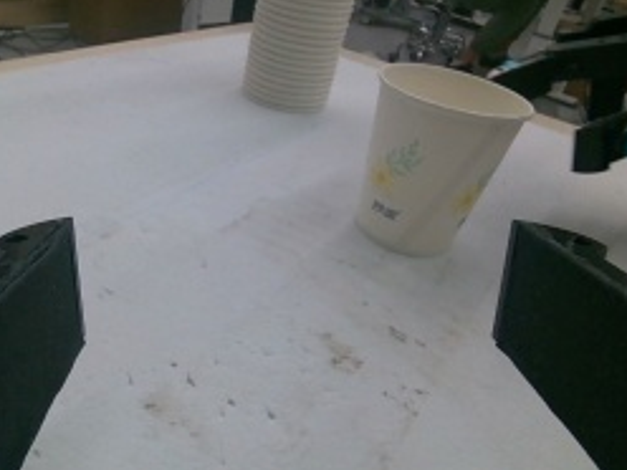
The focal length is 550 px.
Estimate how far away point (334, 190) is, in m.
0.333
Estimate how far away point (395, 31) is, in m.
3.470
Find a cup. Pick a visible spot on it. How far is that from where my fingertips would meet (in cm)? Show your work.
Where the fingertips would meet: at (287, 281), depth ~ 11.4 cm
Cup: at (451, 117), depth ~ 23.5 cm
Ahead = object depth - fingertip depth = 23.5 - 11.4 = 12.1 cm
Right of the fingertips ~ 8.1 cm
Down from the fingertips ~ -6.2 cm
Straight-line distance = sqrt(ahead**2 + right**2 + down**2) = sqrt(12.1**2 + 8.1**2 + (-6.2)**2) = 15.8 cm
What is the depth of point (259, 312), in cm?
23.0
